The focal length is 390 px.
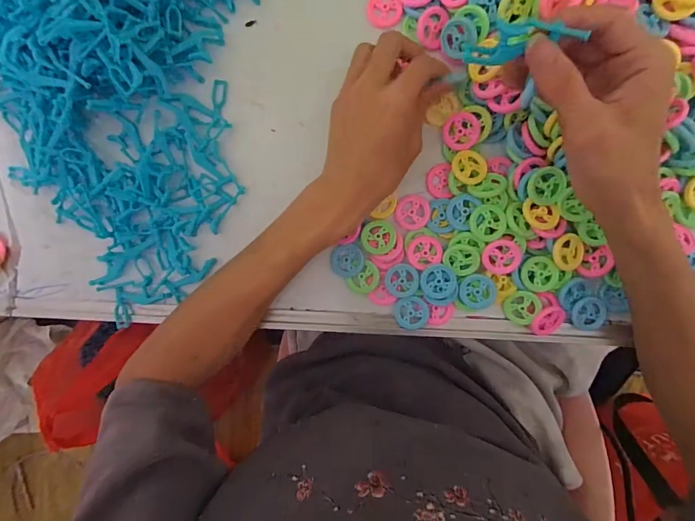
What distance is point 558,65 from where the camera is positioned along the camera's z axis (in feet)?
0.708

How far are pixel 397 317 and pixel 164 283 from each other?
21.4cm

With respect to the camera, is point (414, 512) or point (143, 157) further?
point (143, 157)

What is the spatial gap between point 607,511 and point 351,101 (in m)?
0.493

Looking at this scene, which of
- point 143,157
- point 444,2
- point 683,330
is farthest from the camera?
point 143,157

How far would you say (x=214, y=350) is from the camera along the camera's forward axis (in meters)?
0.309

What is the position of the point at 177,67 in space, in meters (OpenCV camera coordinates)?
(-0.143, -0.161, 0.329)

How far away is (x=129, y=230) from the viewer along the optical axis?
0.354 metres

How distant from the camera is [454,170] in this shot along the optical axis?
1.060ft

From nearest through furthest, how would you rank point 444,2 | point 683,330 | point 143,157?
point 683,330
point 444,2
point 143,157

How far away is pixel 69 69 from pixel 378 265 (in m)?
0.293

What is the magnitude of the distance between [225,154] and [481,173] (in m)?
0.220

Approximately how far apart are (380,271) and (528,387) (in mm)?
245

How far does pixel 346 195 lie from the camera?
11.59 inches

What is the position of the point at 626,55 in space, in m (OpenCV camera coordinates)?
(0.157, -0.115, 0.221)

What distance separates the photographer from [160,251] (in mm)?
356

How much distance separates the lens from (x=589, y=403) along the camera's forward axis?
49.6 centimetres

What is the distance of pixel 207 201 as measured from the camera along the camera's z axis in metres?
0.351

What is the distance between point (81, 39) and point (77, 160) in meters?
0.098

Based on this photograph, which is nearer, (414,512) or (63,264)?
(414,512)

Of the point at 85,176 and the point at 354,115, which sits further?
the point at 85,176

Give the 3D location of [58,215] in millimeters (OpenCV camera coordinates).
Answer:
(-266, -41, 360)

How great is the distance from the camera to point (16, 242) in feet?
1.230
